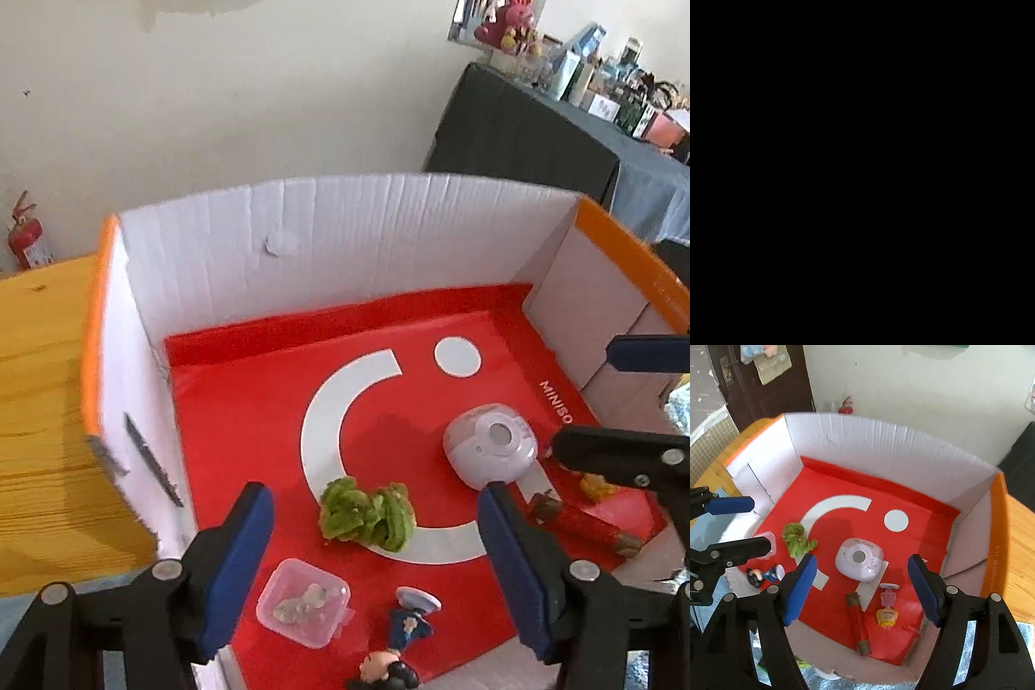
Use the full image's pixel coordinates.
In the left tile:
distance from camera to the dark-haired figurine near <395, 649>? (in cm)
14.3 centimetres.
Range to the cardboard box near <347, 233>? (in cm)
20.4 centimetres.
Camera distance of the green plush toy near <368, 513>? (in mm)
168 millimetres.
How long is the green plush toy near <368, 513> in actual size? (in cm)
4.3 centimetres.
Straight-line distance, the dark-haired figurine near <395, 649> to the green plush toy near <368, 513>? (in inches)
2.3 inches.
